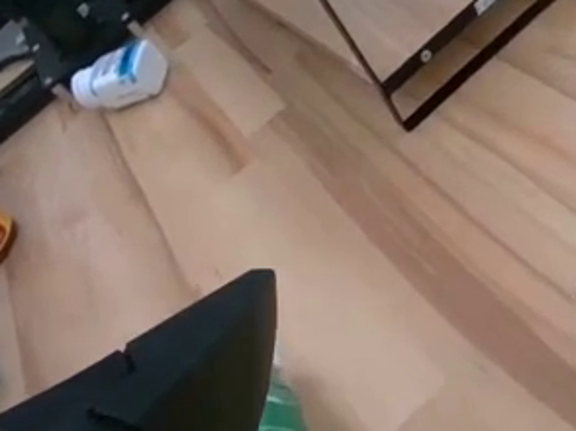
**What's the distance to the white cylindrical bottle at pixel <124, 79> from the camera position?**
Maybe 0.584 meters.

**I'm about to grab the white cylindrical bottle at pixel <124, 79>. How wide is it?**
0.052 meters, roughly.

**How much length does the white cylindrical bottle at pixel <124, 79> have?**
Maybe 0.094 meters.

